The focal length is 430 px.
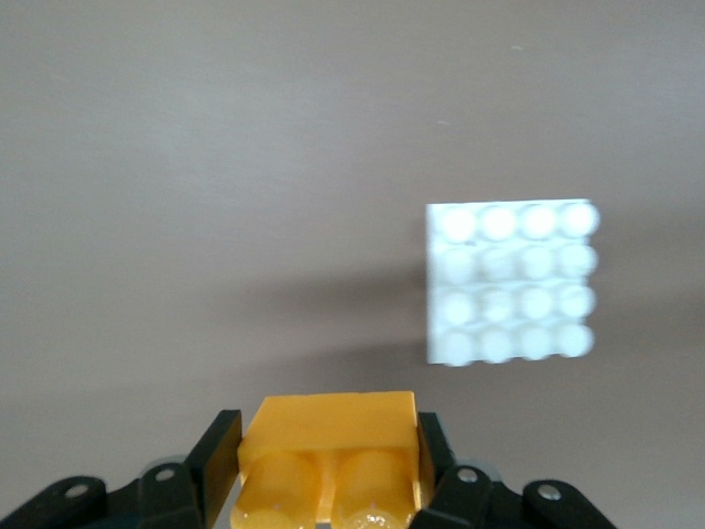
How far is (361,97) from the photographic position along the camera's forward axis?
1.022ft

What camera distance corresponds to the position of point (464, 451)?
364 millimetres

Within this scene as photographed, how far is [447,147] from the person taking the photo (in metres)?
0.324

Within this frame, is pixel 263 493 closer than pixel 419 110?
Yes

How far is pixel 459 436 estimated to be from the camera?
0.362 metres

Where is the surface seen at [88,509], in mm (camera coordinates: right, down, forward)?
(-63, 57, 100)

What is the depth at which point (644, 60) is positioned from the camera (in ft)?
1.079

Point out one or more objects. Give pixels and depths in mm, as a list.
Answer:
- yellow block (331, 457): 141 mm

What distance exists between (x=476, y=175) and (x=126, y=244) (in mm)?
267

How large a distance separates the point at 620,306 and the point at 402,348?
0.623 feet

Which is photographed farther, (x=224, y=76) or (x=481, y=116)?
(x=481, y=116)

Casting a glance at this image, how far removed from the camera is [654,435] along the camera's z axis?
381 millimetres

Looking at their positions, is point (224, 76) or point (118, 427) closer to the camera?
point (224, 76)

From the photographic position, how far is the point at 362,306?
33.6cm

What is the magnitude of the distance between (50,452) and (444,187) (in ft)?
1.201

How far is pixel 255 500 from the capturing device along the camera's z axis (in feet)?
0.418

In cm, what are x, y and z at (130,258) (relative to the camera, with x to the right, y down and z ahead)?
(-16.5, -0.8, 31.1)

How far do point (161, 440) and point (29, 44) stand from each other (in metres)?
0.296
